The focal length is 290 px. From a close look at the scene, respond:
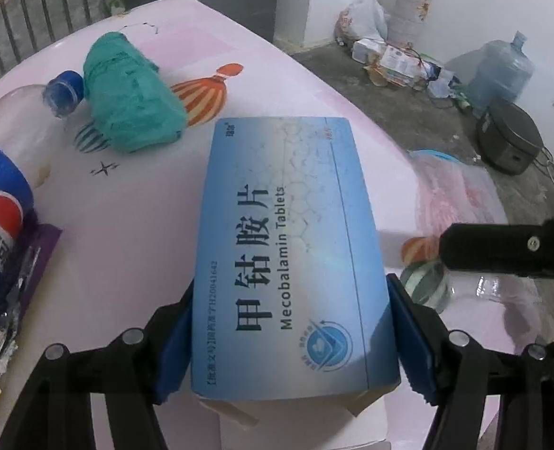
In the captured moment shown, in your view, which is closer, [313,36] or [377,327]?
[377,327]

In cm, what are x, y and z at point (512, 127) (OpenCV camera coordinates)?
(83.0, -33.3, 74.9)

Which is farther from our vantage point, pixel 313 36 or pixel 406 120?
pixel 313 36

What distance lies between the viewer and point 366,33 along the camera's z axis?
1.146 meters

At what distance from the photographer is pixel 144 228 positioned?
139 millimetres

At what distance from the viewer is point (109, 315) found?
0.373ft

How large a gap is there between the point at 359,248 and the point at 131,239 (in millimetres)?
108

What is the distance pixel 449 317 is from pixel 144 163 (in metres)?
0.185

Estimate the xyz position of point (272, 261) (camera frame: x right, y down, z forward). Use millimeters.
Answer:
(-1, 12, 96)

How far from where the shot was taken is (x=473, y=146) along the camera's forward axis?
94.9cm

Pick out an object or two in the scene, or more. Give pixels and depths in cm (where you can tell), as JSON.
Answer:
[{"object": "pink table", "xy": [125, 212], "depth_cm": 14.3}, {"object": "dark pot", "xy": [510, 140], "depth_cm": 76.3}, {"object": "water jug", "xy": [501, 74]}, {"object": "crumpled green bag", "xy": [125, 97], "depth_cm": 14.2}, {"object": "blue medicine box", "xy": [286, 231], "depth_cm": 10.1}]

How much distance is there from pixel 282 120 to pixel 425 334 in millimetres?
106

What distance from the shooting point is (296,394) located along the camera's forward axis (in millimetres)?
75

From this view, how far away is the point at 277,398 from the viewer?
7.5 centimetres

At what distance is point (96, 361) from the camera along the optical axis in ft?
0.216

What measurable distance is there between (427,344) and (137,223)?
0.138 meters

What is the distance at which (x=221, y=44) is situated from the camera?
0.817 ft

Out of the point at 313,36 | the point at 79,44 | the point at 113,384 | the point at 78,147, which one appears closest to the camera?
the point at 113,384
